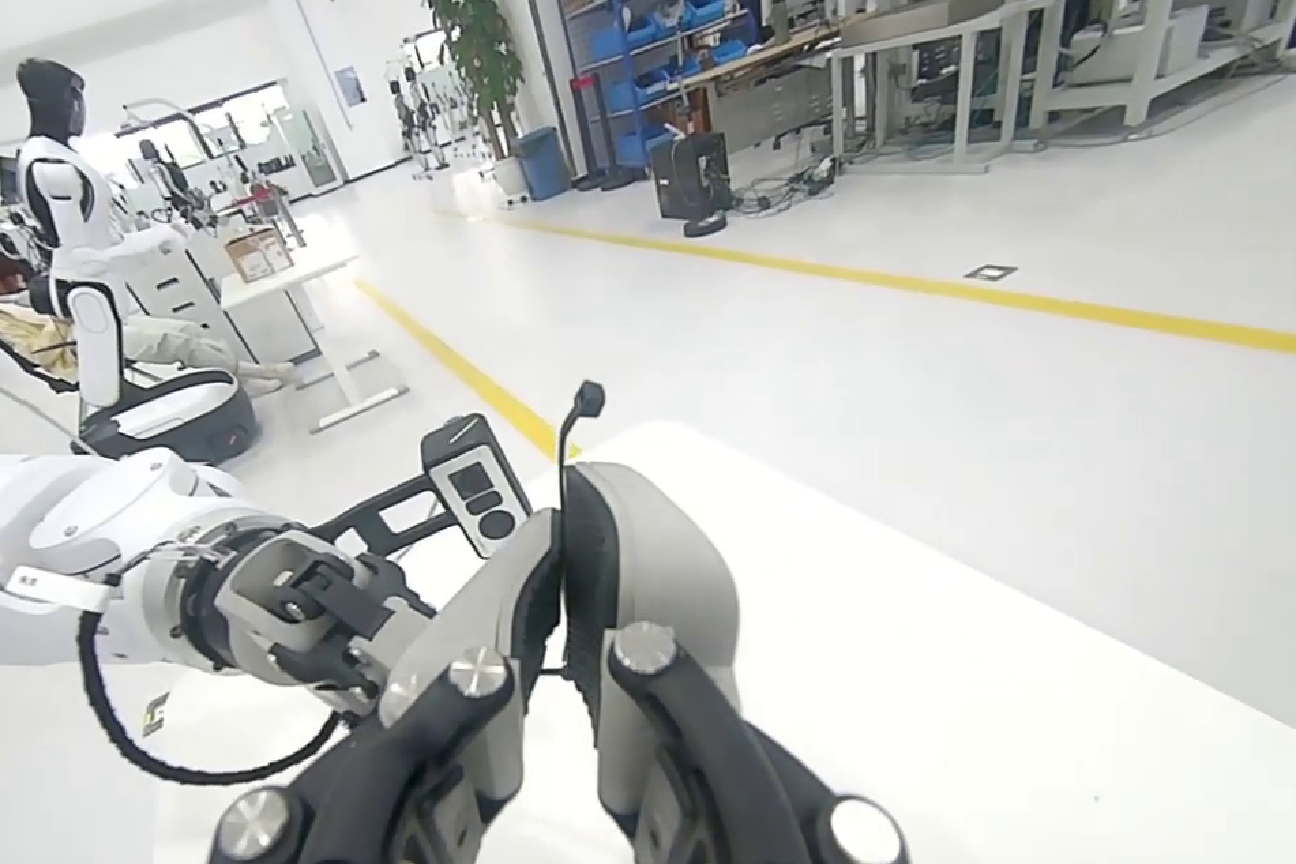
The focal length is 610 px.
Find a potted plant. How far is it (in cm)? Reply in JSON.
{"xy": [461, 2], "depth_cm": 453.7}
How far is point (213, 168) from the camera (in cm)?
531.3
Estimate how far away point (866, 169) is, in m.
3.503
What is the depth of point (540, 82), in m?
4.641
